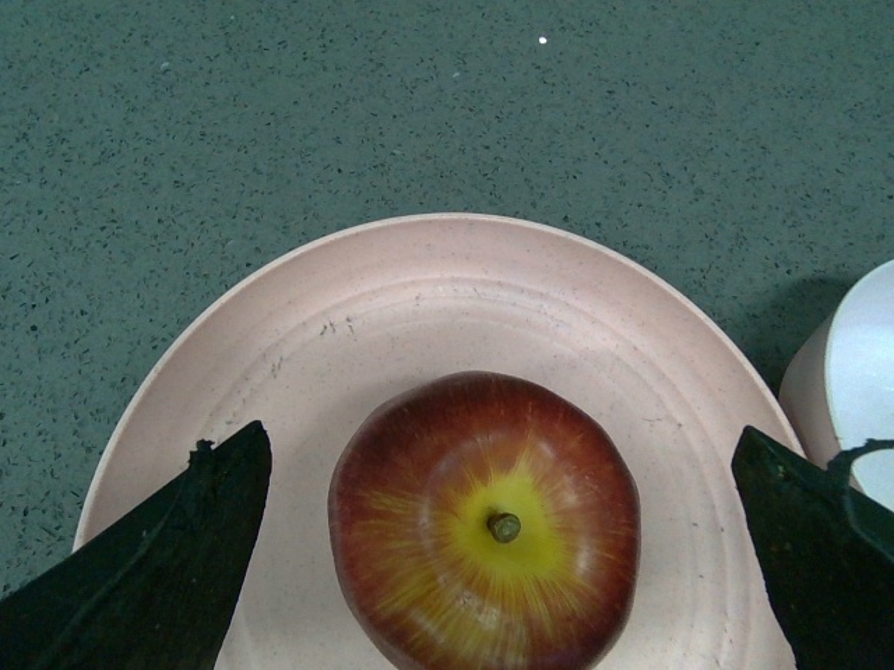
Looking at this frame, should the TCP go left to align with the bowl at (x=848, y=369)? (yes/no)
no

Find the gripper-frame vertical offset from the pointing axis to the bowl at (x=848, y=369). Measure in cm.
4.8 centimeters down

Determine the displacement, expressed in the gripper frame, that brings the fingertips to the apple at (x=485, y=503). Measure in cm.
0.2 centimeters to the left; 2.4 centimeters down; 0.8 centimeters forward

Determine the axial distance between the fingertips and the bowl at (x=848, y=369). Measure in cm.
9.9 centimeters

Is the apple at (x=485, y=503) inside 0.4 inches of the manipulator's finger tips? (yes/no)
no

